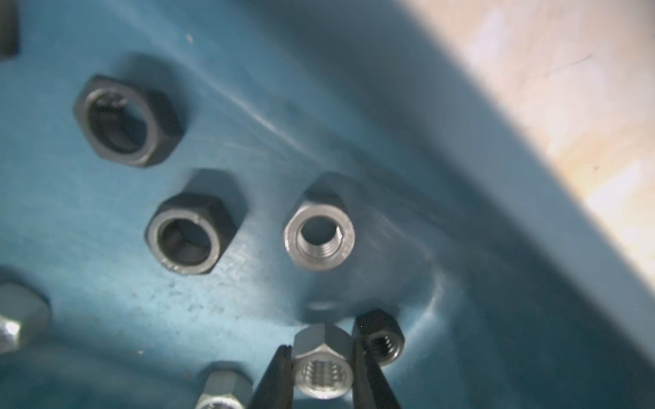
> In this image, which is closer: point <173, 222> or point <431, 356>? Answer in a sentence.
It looks like point <173, 222> is nearer.
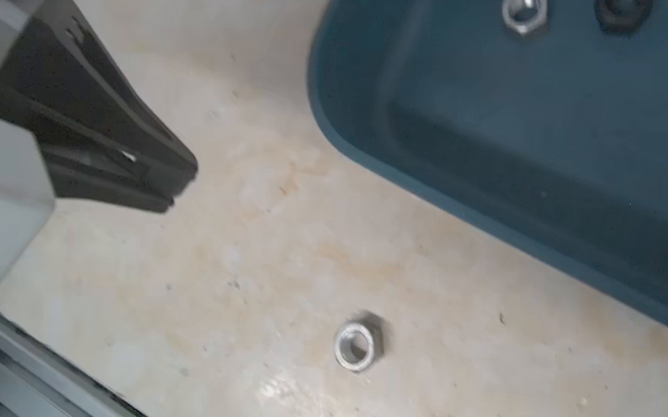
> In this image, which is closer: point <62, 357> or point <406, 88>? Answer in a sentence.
It looks like point <406, 88> is nearer.
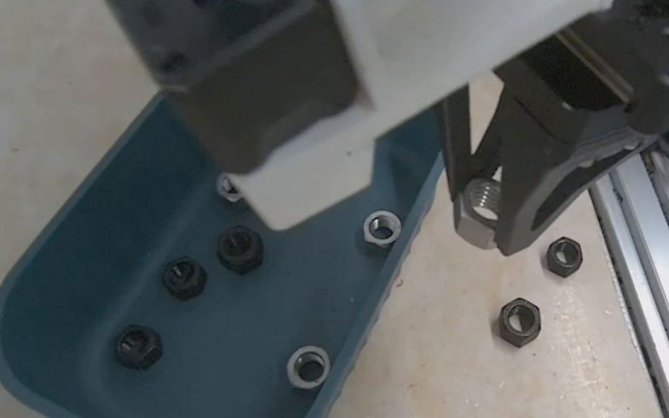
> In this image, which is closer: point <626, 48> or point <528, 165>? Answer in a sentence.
It looks like point <626, 48> is nearer.
